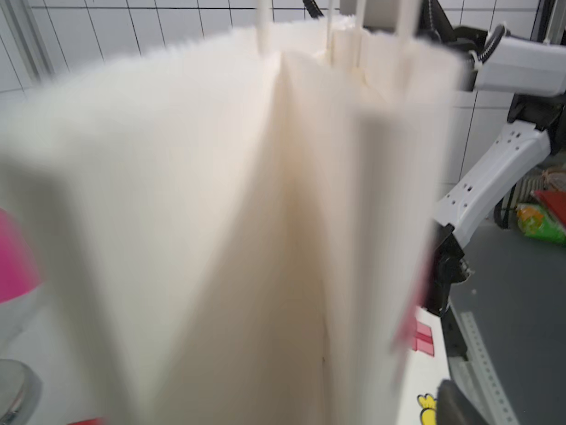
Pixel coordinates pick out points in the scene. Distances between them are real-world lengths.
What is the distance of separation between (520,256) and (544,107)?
0.317 meters

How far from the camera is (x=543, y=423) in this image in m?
0.318

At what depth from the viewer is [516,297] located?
484 mm

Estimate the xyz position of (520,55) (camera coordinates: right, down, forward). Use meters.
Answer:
(0.282, -0.176, 0.332)

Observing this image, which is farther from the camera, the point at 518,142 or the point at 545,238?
the point at 545,238

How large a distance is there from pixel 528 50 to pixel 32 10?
85.2cm

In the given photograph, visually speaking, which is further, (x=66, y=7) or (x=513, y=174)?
(x=66, y=7)

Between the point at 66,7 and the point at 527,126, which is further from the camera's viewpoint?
the point at 66,7

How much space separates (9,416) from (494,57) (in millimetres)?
672

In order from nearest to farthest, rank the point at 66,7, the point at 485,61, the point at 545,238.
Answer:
the point at 485,61 < the point at 545,238 < the point at 66,7

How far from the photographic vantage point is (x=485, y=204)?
1.348 feet

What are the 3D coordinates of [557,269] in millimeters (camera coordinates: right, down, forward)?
(533, 104, 526)

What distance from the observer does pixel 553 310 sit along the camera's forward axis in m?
0.448

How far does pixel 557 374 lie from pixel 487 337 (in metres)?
0.091

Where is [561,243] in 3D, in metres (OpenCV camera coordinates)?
(0.594, 0.062, 0.577)

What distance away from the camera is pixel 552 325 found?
0.426 m

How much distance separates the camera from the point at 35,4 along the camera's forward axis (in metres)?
0.675

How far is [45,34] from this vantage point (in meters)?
0.695

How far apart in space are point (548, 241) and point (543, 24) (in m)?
0.410

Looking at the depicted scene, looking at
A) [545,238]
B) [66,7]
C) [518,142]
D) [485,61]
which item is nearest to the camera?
[485,61]

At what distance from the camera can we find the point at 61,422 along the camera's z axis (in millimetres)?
407

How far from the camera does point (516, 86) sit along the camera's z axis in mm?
349

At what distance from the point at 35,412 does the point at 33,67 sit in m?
0.595
